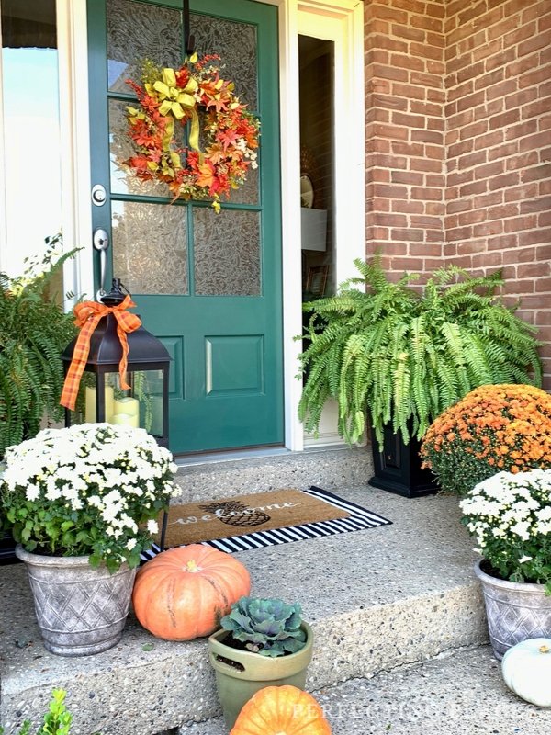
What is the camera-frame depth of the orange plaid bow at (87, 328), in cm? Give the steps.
Edges: (89, 300), (72, 411)
Physical size across the line of sight ≈ 33.8 cm
Size in the image = √((89 − 72)² + (411 − 300)²) = 112 px
Focal length ≈ 630 px
Depth = focal length × physical size ÷ size in the image = 630 × 33.8 ÷ 112 = 190.1 cm
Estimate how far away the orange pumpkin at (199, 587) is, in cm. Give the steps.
Edges: (132, 591), (250, 591)
Physical size across the line of sight ≈ 29.8 cm
Size in the image = 250 − 132 = 118 px
Depth = focal length × physical size ÷ size in the image = 630 × 29.8 ÷ 118 = 159.1 cm
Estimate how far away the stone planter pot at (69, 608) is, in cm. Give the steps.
Edges: (26, 569), (137, 569)
Physical size across the line of sight ≈ 26.7 cm
Size in the image = 137 − 26 = 111 px
Depth = focal length × physical size ÷ size in the image = 630 × 26.7 ÷ 111 = 151.5 cm
